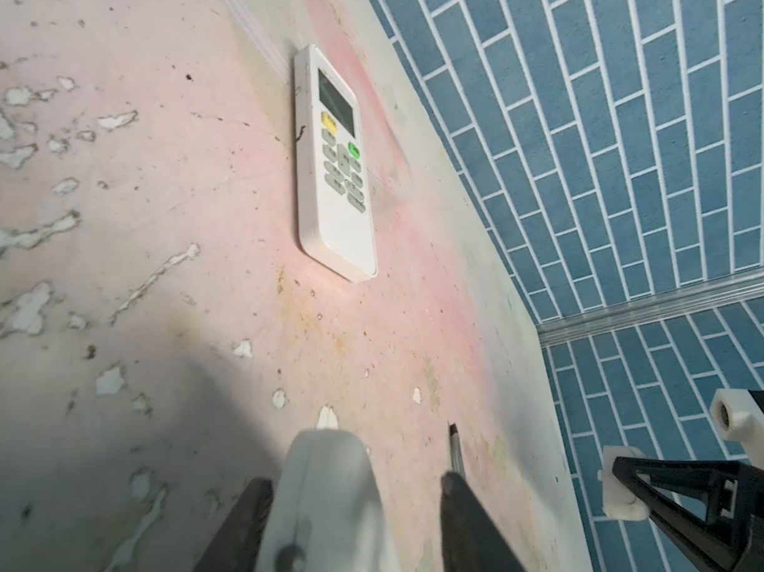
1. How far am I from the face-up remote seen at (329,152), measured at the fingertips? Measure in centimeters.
16.3cm
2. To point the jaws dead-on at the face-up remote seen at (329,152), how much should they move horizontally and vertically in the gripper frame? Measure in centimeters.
left: 1.0cm / up: 3.1cm
